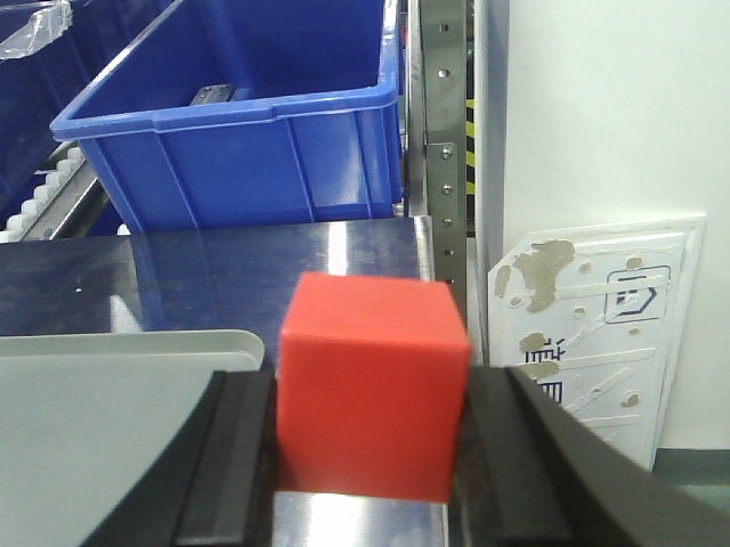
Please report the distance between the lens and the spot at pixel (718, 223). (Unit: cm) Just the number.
81.9

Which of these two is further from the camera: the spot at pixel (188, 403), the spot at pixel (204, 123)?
spot at pixel (204, 123)

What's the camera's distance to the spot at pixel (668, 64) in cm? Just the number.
71.1

